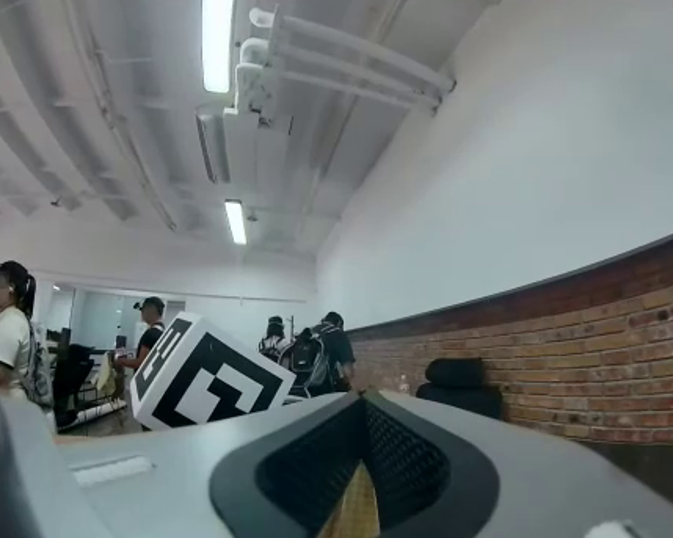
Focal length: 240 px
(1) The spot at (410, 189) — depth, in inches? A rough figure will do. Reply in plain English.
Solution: The z-distance from the camera to the spot at (410, 189) is 69 in.
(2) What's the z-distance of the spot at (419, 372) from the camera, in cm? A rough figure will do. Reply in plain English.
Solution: In this image, the depth of the spot at (419, 372) is roughly 166 cm.
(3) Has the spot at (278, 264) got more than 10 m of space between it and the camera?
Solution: no
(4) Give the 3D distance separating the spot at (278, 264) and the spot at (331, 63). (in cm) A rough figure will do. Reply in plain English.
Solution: A string stretched from the spot at (278, 264) to the spot at (331, 63) would measure 390 cm.
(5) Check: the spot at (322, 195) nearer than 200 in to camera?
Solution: yes
